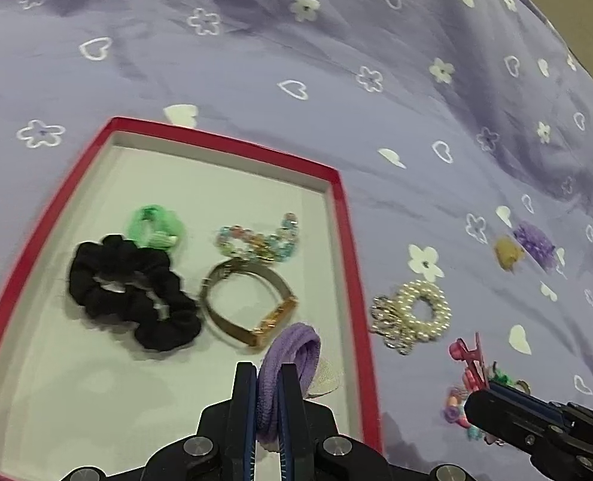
which one closer to camera, the surface at 198,12 or the surface at 350,328? -> surface at 350,328
19 cm: is the surface at 307,184 farther than that from the camera? Write 1 for yes and 0 for no. -> 1
If I'm looking through this camera, how far away is the surface at 365,408, in centimeters? Digits only. -> 19.4
the depth at the surface at 116,74, in centimeters? Digits only. -> 33.6
